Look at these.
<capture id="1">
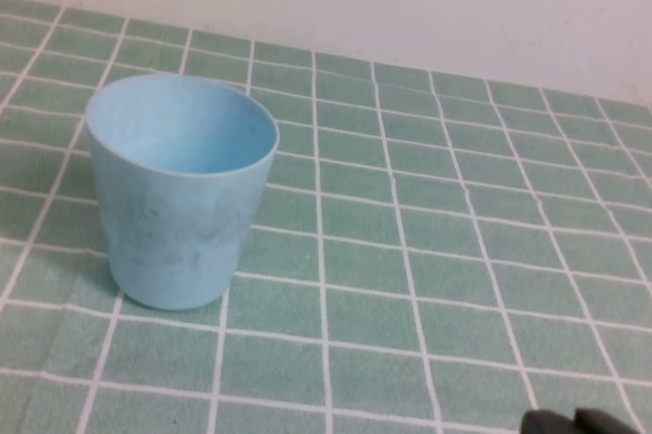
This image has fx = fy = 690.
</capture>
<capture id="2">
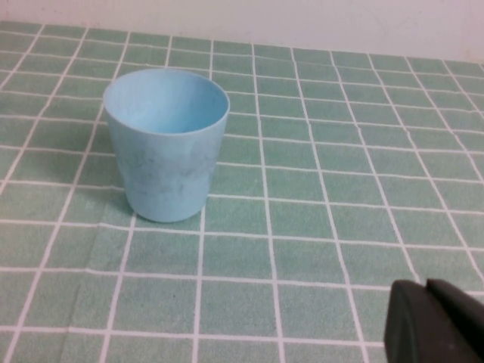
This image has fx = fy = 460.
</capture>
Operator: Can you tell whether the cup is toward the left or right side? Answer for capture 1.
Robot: left
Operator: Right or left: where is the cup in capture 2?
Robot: left
